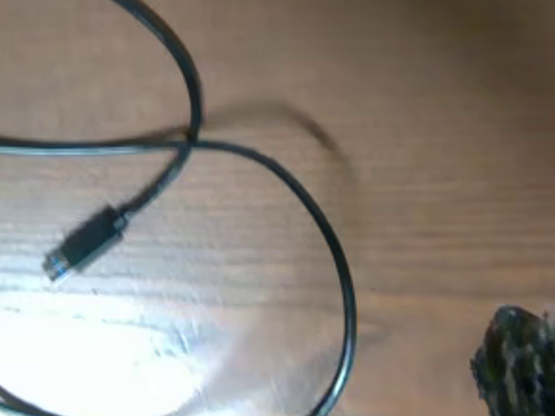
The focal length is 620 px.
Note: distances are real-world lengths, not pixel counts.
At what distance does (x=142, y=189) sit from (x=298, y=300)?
0.300 feet

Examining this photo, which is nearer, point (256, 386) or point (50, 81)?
point (50, 81)

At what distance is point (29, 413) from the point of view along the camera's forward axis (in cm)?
29.1

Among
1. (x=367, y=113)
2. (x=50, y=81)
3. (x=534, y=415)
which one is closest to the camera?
(x=534, y=415)

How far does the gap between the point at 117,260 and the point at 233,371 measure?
0.077 metres

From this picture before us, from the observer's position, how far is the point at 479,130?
314 millimetres

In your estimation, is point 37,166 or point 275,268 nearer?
point 37,166

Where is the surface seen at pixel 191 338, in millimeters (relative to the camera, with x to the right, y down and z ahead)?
(-42, 62, 301)

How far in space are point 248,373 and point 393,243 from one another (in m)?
0.093

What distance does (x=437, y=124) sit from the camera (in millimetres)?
310

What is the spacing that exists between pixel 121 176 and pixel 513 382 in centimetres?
22.0

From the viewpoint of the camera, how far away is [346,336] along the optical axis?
313mm

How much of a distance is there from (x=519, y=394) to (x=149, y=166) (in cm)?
21.8

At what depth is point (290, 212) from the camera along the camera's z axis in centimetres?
30.2

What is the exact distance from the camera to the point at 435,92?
0.308 metres

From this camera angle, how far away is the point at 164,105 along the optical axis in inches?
11.25

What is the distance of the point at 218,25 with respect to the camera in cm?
28.6

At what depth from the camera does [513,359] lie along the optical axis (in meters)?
0.097

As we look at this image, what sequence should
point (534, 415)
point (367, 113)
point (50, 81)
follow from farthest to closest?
1. point (367, 113)
2. point (50, 81)
3. point (534, 415)

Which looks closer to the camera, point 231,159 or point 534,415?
point 534,415

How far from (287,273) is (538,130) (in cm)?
13.7

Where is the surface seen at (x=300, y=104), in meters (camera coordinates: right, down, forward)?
(0.010, -0.049, 0.297)

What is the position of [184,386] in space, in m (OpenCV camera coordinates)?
(-0.046, 0.086, 0.303)
